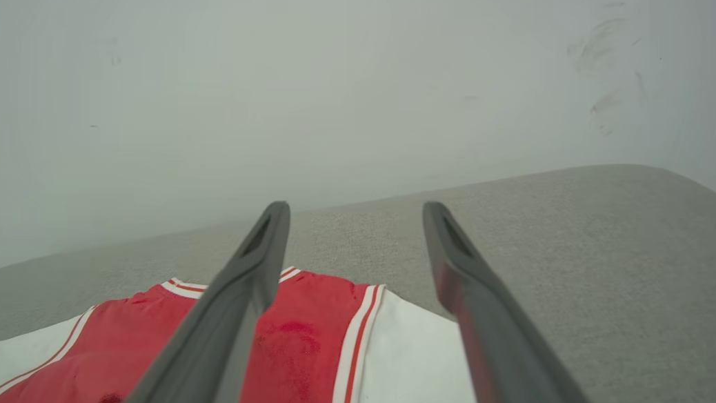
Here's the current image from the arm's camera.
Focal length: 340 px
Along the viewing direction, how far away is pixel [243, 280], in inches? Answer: It's 3.0 in away.
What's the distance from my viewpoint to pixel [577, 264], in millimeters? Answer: Looks like 273 mm.
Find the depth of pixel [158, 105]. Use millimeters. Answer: Approximately 547 mm.
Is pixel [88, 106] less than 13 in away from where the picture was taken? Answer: no
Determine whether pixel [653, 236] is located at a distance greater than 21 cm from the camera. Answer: yes
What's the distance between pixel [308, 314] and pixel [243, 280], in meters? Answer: Somewhere around 0.203 m.
